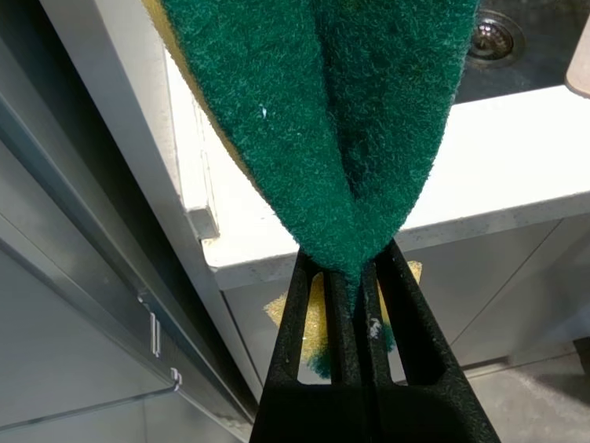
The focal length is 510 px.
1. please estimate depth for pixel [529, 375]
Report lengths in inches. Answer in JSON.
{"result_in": 44.7}
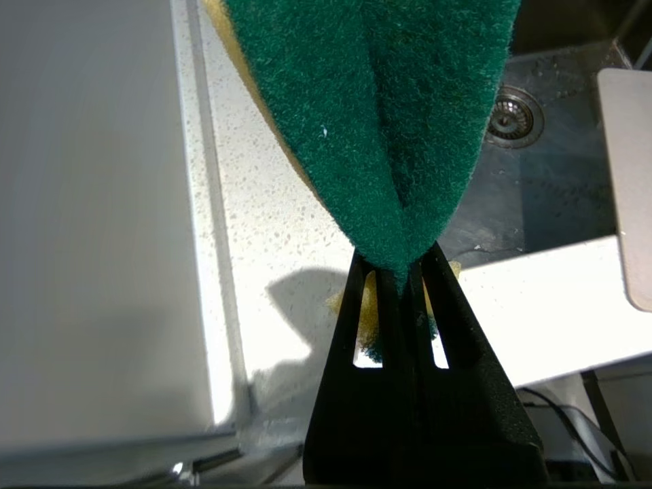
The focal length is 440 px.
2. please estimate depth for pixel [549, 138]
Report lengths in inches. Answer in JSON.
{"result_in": 26.1}
